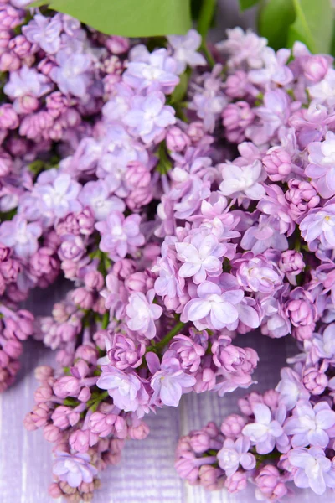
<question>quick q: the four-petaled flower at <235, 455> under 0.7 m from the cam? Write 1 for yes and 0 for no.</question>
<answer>1</answer>
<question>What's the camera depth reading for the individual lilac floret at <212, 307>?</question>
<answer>About 0.339 m.</answer>
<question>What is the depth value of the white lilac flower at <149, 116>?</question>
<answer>0.395 m, roughly.</answer>
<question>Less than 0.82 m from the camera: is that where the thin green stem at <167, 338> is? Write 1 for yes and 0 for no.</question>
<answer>1</answer>
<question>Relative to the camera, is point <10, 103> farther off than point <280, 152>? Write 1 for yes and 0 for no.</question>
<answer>1</answer>
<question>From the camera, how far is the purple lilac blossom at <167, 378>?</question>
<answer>Maybe 0.350 m.</answer>
